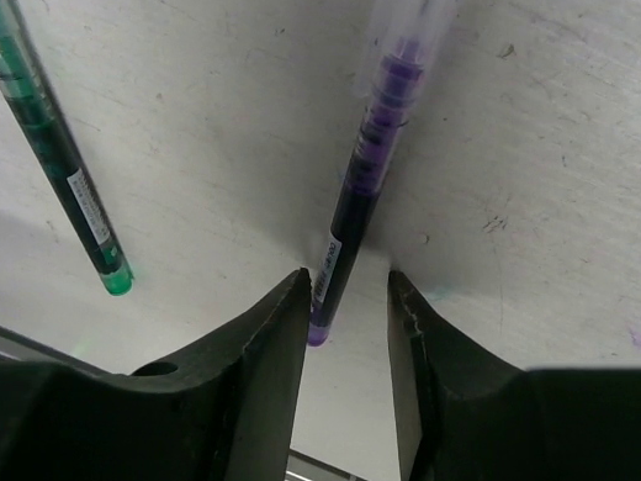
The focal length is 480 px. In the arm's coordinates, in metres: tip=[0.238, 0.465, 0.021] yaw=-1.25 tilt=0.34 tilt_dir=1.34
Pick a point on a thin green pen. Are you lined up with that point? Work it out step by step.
Thin green pen: at (52, 147)
Where the gripper would land: (348, 284)
Offset right in the image ≈ -0.088 m
Offset up in the image ≈ 0.038 m
Image right, in the arm's axes = (cos(yaw), sin(yaw)) = (cos(-1.25), sin(-1.25)) = (0.315, -0.949)
Image up, in the arm's axes = (-sin(yaw), cos(yaw)) = (0.949, 0.315)
Move = offset right * image right + offset up * image up = -0.088 * (0.315, -0.949) + 0.038 * (0.949, 0.315) = (0.008, 0.095) m
New position = tip + move = (0.238, 0.465) + (0.008, 0.095) = (0.246, 0.560) m
Distance to move = sqrt(0.008^2 + 0.095^2) = 0.095 m
Lined up (within 0.02 m)? 0.095 >= 0.02, so no
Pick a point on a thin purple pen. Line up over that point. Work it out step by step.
Thin purple pen: at (365, 180)
Where the gripper would land: (348, 284)
Offset right in the image ≈ 0.007 m
Offset up in the image ≈ 0.044 m
Image right, in the arm's axes = (cos(yaw), sin(yaw)) = (cos(-1.25), sin(-1.25)) = (0.315, -0.949)
Image up, in the arm's axes = (-sin(yaw), cos(yaw)) = (0.949, 0.315)
Move = offset right * image right + offset up * image up = 0.007 * (0.315, -0.949) + 0.044 * (0.949, 0.315) = (0.044, 0.007) m
New position = tip + move = (0.238, 0.465) + (0.044, 0.007) = (0.282, 0.472) m
Distance to move = sqrt(0.044^2 + 0.007^2) = 0.045 m
Lined up before moving (within 0.02 m)? 0.045 >= 0.02, so no
